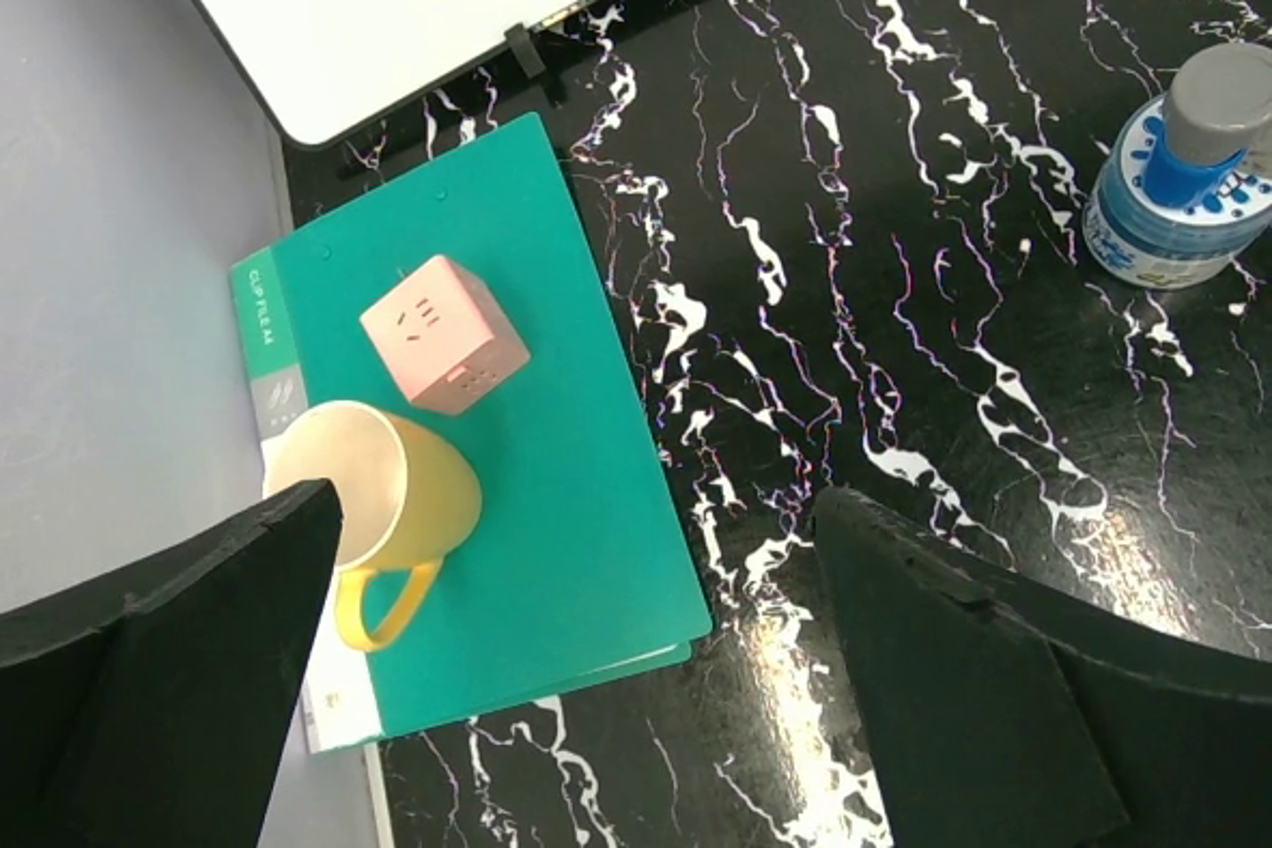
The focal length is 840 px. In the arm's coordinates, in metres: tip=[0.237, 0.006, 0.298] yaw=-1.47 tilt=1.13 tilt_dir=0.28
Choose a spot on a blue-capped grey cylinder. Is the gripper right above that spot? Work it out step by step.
Blue-capped grey cylinder: at (1219, 112)
Where the gripper would land: (792, 548)
Error right in the image ~ 0.159 m
Error up in the image ~ 0.132 m
Image right, in the arm's axes = (cos(yaw), sin(yaw)) = (cos(-1.47), sin(-1.47)) = (0.101, -0.995)
Image up, in the arm's axes = (-sin(yaw), cos(yaw)) = (0.995, 0.101)
Move = error right * image right + error up * image up = 0.159 * (0.101, -0.995) + 0.132 * (0.995, 0.101) = (0.147, -0.145) m
Target = tip + move = (0.237, 0.006) + (0.147, -0.145) = (0.384, -0.139) m
Length of the move = sqrt(0.147**2 + (-0.145)**2) = 0.206 m
Lined up (within 0.02 m)? 0.206 >= 0.02, so no
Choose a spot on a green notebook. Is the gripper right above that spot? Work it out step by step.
Green notebook: at (498, 440)
Where the gripper would land: (792, 548)
Error right in the image ~ -0.162 m
Error up in the image ~ 0.061 m
Image right, in the arm's axes = (cos(yaw), sin(yaw)) = (cos(-1.47), sin(-1.47)) = (0.101, -0.995)
Image up, in the arm's axes = (-sin(yaw), cos(yaw)) = (0.995, 0.101)
Move = error right * image right + error up * image up = -0.162 * (0.101, -0.995) + 0.061 * (0.995, 0.101) = (0.044, 0.167) m
Target = tip + move = (0.237, 0.006) + (0.044, 0.167) = (0.281, 0.173) m
Length of the move = sqrt(0.044**2 + 0.167**2) = 0.173 m
Lined up (within 0.02 m)? 0.173 >= 0.02, so no
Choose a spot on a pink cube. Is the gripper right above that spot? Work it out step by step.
Pink cube: at (444, 332)
Where the gripper would land: (792, 548)
Error right in the image ~ -0.166 m
Error up in the image ~ 0.109 m
Image right, in the arm's axes = (cos(yaw), sin(yaw)) = (cos(-1.47), sin(-1.47)) = (0.101, -0.995)
Image up, in the arm's axes = (-sin(yaw), cos(yaw)) = (0.995, 0.101)
Move = error right * image right + error up * image up = -0.166 * (0.101, -0.995) + 0.109 * (0.995, 0.101) = (0.092, 0.176) m
Target = tip + move = (0.237, 0.006) + (0.092, 0.176) = (0.329, 0.182) m
Length of the move = sqrt(0.092**2 + 0.176**2) = 0.199 m
Lined up (within 0.02 m)? 0.199 >= 0.02, so no
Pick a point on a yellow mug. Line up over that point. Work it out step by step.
Yellow mug: at (377, 496)
Where the gripper would land: (792, 548)
Error right in the image ~ -0.192 m
Error up in the image ~ 0.023 m
Image right, in the arm's axes = (cos(yaw), sin(yaw)) = (cos(-1.47), sin(-1.47)) = (0.101, -0.995)
Image up, in the arm's axes = (-sin(yaw), cos(yaw)) = (0.995, 0.101)
Move = error right * image right + error up * image up = -0.192 * (0.101, -0.995) + 0.023 * (0.995, 0.101) = (0.003, 0.193) m
Target = tip + move = (0.237, 0.006) + (0.003, 0.193) = (0.240, 0.199) m
Length of the move = sqrt(0.003**2 + 0.193**2) = 0.193 m
Lined up before the move (within 0.02 m)? 0.193 >= 0.02, so no
